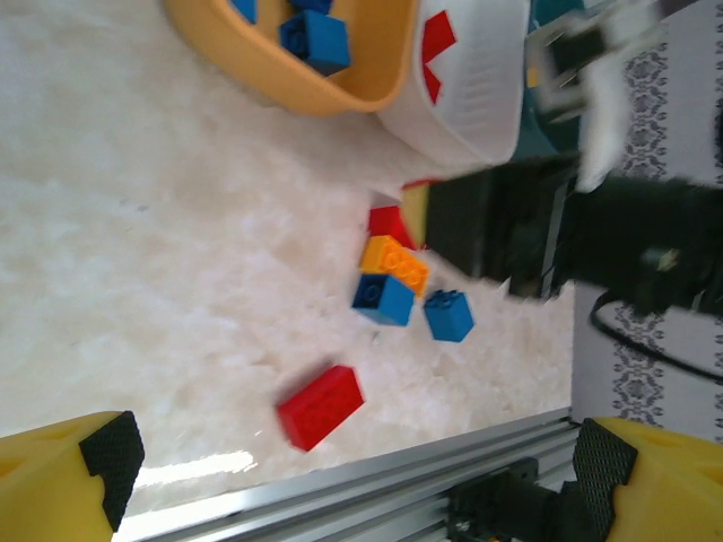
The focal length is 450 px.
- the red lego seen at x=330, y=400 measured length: 6.3 cm
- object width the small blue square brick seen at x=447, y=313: 4.1 cm
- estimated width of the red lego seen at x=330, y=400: 3.6 cm
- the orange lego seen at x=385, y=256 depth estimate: 36.8 cm
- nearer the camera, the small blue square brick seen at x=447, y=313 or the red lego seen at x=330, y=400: The red lego
